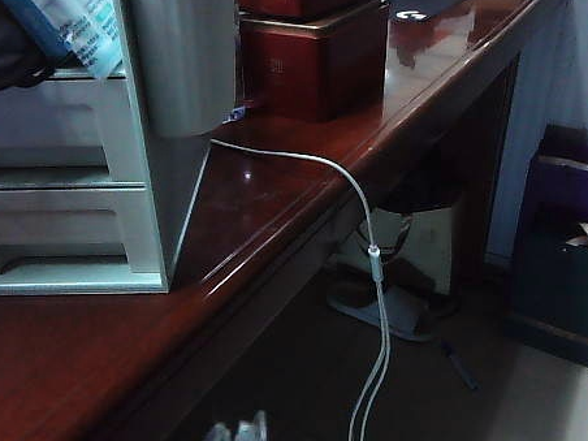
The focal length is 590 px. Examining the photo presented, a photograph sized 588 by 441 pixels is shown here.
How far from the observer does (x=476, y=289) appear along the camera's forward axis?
1.381 meters

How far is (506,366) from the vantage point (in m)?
1.197

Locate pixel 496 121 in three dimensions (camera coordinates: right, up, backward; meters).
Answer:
(0.414, 0.203, -1.220)

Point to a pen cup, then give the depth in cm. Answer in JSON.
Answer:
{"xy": [184, 24], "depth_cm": 27.4}

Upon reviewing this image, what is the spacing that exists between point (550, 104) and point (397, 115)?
2.789ft

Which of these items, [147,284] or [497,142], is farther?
[497,142]

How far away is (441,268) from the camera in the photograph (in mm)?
1298

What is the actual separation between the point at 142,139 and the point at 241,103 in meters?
0.289

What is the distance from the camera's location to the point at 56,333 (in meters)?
0.309

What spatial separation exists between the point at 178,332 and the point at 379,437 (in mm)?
857

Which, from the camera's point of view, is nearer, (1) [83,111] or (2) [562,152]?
(1) [83,111]

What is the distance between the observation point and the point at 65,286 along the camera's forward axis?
33.4 cm

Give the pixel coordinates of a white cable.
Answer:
(376, 289)

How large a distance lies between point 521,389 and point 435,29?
2.357ft

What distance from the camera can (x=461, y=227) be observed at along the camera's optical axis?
1301mm

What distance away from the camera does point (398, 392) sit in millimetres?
1156

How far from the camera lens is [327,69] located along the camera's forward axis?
519 mm

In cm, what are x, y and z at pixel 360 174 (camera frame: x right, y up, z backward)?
(5.3, 3.6, -47.2)
